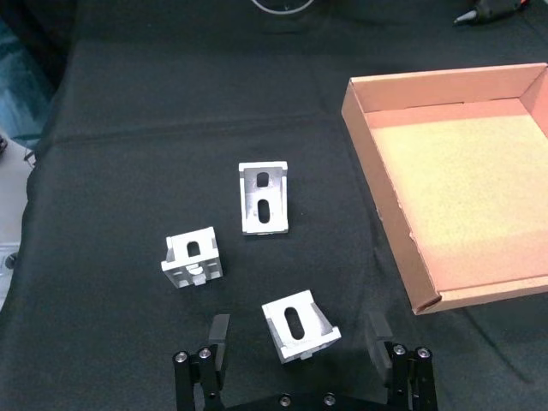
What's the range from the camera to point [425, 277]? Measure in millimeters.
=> 220 mm
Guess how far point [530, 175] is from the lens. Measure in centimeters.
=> 31.0 cm
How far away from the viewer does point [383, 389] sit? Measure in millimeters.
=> 215 mm
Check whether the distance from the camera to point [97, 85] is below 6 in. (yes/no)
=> no
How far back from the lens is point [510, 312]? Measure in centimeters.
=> 24.5 cm
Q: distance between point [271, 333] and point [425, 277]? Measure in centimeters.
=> 10.9 cm
